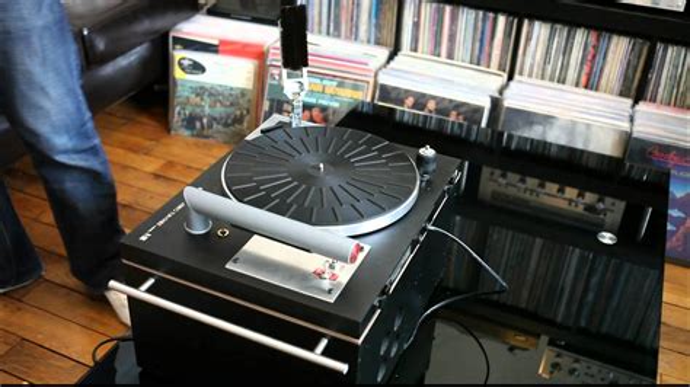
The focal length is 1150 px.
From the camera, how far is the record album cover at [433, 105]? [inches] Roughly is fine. 114in
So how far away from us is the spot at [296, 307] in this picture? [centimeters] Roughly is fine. 164cm
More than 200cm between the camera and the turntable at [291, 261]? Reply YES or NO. NO
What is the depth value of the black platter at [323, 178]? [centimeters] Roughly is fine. 181cm
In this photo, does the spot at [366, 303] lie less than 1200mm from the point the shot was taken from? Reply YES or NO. NO
